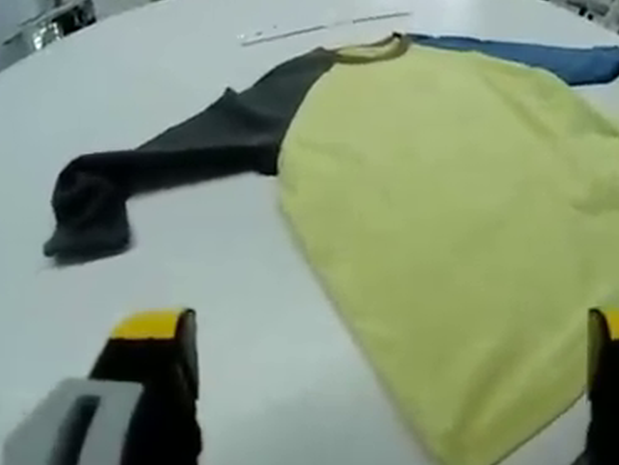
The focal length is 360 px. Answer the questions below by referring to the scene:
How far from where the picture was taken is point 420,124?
0.964 ft

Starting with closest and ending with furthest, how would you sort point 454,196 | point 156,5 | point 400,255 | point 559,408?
point 559,408 → point 400,255 → point 454,196 → point 156,5

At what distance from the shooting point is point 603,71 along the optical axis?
33.1cm

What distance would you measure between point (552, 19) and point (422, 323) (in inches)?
27.96

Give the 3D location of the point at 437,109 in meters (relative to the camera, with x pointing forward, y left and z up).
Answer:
(0.306, -0.121, 0.116)

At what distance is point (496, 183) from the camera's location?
0.784ft

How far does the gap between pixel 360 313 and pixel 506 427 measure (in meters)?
0.102

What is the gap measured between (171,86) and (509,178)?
409 millimetres

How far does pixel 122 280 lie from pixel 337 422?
170mm

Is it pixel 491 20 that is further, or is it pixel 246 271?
pixel 491 20

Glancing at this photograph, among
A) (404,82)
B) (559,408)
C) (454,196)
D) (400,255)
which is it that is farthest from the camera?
(404,82)

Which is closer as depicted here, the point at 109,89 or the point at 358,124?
the point at 358,124

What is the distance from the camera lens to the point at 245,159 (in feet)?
0.952

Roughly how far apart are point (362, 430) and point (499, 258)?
0.134 meters

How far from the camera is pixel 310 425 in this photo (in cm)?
16.1

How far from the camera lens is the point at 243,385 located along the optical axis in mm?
178

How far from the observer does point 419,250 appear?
0.215m

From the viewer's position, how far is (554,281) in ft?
0.593

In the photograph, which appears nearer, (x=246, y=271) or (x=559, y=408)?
(x=559, y=408)

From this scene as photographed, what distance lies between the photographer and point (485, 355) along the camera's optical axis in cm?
16.5

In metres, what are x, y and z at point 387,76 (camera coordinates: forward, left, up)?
(0.355, -0.082, 0.172)

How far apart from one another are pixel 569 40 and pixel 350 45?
0.404 meters

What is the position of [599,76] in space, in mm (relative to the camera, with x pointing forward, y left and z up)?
(326, -393, 203)
